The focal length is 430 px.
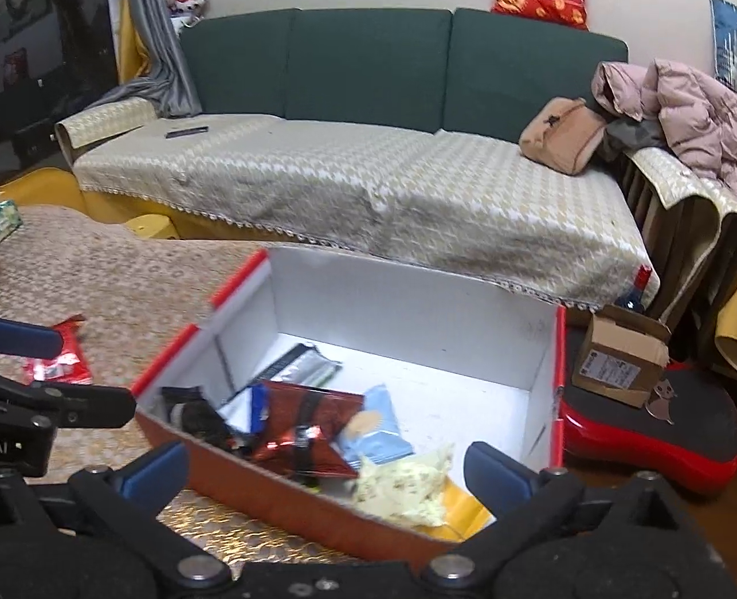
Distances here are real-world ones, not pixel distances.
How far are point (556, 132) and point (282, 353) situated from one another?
3.480 ft

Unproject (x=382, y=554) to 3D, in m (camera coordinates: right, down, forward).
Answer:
(0.011, 0.154, 0.228)

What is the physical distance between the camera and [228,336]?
351 millimetres

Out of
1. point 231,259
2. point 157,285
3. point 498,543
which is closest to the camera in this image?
point 498,543

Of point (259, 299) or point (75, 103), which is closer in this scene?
point (259, 299)

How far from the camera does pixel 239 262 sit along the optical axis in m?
0.57

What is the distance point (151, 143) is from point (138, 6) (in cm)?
73.7

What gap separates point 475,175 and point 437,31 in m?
0.67

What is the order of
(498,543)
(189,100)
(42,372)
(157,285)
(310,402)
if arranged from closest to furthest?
1. (498,543)
2. (310,402)
3. (42,372)
4. (157,285)
5. (189,100)

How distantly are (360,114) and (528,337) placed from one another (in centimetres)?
134.5

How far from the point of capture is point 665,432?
743 mm

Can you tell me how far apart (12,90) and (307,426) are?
2266mm

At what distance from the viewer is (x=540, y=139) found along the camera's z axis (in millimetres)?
1096

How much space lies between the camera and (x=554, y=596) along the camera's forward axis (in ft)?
0.14

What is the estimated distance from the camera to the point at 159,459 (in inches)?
3.91

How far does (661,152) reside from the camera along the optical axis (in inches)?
34.92

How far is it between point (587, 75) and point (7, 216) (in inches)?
65.46

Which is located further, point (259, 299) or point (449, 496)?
point (259, 299)

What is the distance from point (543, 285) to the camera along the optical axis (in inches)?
36.83

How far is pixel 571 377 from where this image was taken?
0.85 m

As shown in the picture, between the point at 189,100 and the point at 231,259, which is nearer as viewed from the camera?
the point at 231,259

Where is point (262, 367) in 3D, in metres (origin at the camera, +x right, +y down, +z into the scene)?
(-0.104, 0.066, 0.410)

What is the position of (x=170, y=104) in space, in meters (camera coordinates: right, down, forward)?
(-0.849, -0.895, 1.618)
